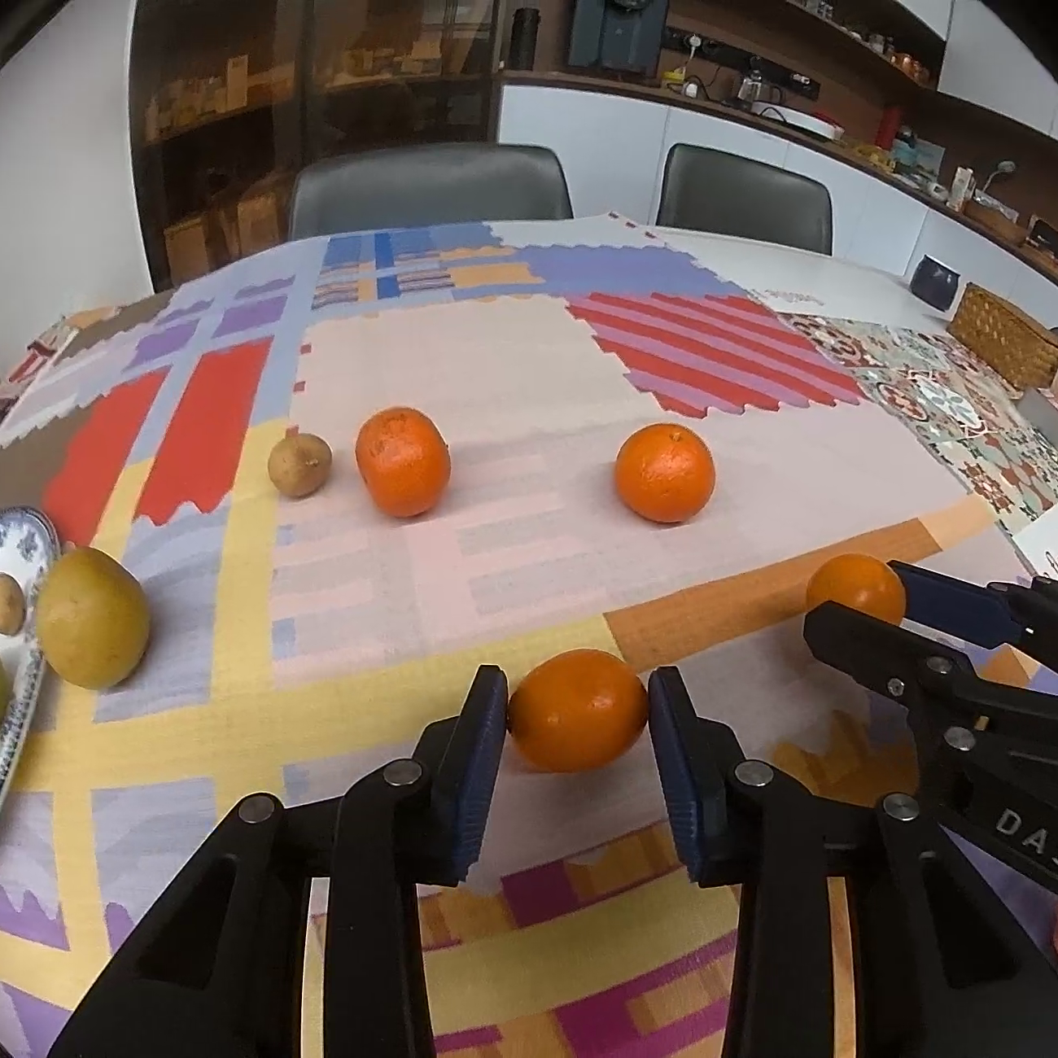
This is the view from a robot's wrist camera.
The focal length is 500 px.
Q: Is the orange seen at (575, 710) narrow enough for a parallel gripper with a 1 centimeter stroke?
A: No.
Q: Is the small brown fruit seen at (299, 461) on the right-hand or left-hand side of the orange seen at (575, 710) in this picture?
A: left
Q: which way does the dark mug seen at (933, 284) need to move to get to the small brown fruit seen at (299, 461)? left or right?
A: left
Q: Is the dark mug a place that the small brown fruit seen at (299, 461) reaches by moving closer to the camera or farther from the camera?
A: farther
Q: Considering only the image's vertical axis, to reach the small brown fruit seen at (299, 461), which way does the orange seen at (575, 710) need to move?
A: up
